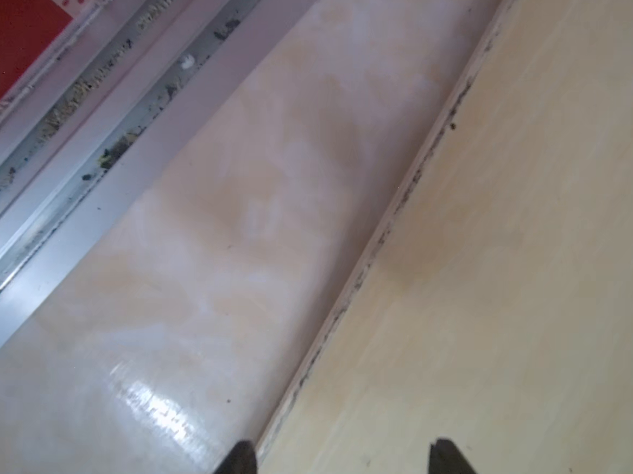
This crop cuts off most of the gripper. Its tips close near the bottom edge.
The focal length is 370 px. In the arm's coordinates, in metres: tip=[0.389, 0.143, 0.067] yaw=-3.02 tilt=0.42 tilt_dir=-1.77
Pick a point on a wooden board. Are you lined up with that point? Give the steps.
Wooden board: at (594, 312)
Spot straight below the gripper: (323, 382)
Error right in the image ~ 0.112 m
Error up in the image ~ 0.024 m
Image right, in the arm's axes = (cos(yaw), sin(yaw)) = (cos(-3.02), sin(-3.02)) = (-0.993, -0.121)
Image up, in the arm's axes = (-sin(yaw), cos(yaw)) = (0.121, -0.993)
Move = error right * image right + error up * image up = 0.112 * (-0.993, -0.121) + 0.024 * (0.121, -0.993) = (-0.108, -0.037) m
Target = tip + move = (0.389, 0.143) + (-0.108, -0.037) = (0.281, 0.106) m
Distance to move = sqrt((-0.108)**2 + (-0.037)**2) = 0.114 m
Lined up (within 0.02 m)? 0.114 >= 0.02, so no
